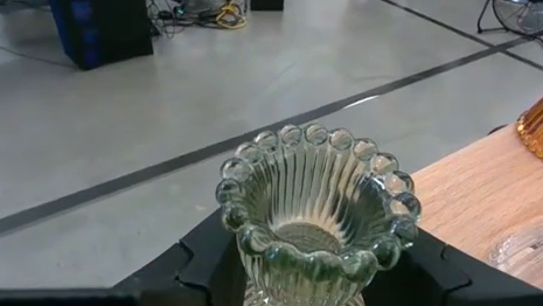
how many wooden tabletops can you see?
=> just one
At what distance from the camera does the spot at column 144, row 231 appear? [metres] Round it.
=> ~1.4 meters
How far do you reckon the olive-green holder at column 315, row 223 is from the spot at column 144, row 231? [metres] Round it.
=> ~1.4 meters
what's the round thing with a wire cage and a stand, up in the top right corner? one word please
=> fan
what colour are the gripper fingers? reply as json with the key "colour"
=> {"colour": "black"}
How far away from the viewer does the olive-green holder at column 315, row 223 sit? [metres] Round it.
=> ~0.1 meters
